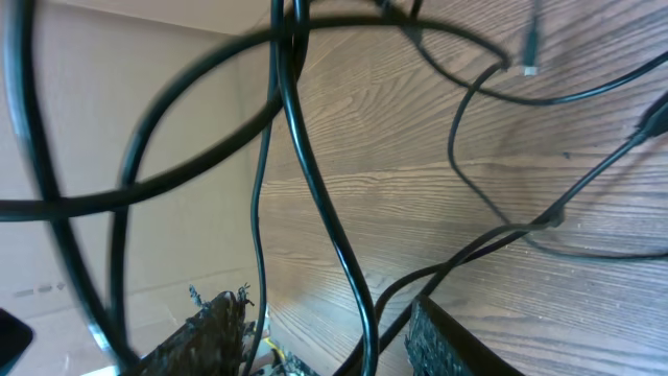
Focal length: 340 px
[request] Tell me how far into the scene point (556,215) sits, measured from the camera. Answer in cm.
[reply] That's 31.1 cm.
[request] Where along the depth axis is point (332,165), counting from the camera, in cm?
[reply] 60.1 cm.
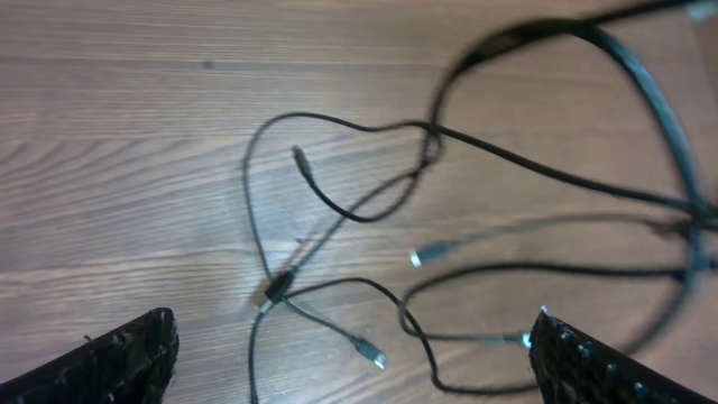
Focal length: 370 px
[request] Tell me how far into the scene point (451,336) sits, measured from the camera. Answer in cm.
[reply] That's 45.3 cm.
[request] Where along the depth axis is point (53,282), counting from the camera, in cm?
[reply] 33.7 cm.
